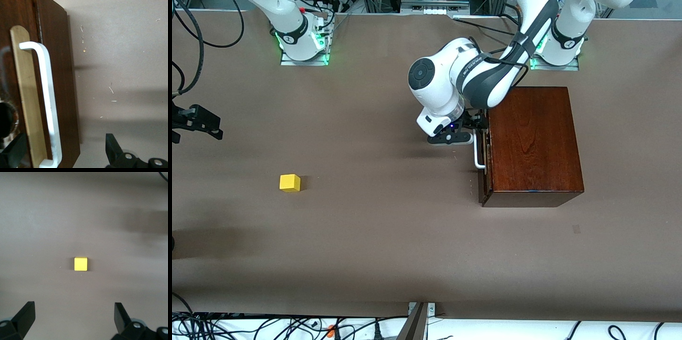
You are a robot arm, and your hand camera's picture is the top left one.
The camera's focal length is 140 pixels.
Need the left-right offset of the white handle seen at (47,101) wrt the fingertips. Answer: 2.2 centimetres to the left, roughly.
